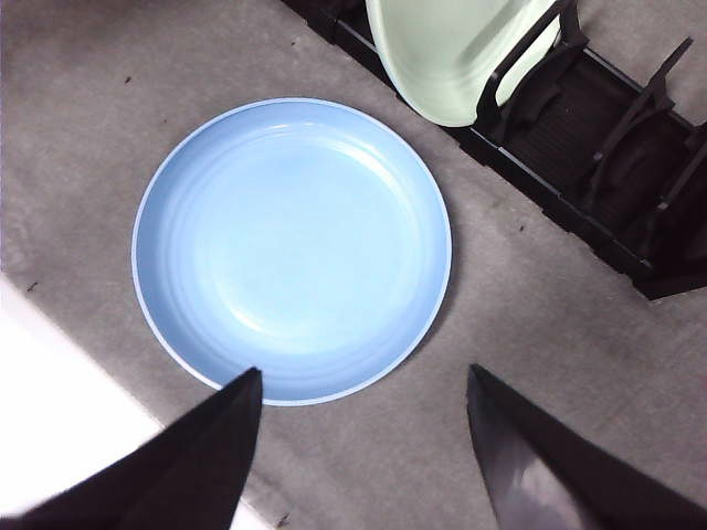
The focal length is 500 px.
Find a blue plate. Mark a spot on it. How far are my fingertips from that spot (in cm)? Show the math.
Where the fingertips would meet: pixel (366, 383), depth ~ 12.3 cm
Blue plate: pixel (293, 242), depth ~ 33.9 cm
Ahead = object depth - fingertip depth = 33.9 - 12.3 = 21.6 cm
Right of the fingertips ~ -4.8 cm
Down from the fingertips ~ -4.4 cm
Total distance = sqrt(ahead**2 + right**2 + down**2) = sqrt(21.6**2 + (-4.8)**2 + (-4.4)**2) = 22.6 cm
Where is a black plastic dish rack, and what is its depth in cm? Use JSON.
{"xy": [582, 144], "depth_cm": 35.7}
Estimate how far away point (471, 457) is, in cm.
31.7
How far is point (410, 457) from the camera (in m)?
0.316
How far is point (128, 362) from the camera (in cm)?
32.1
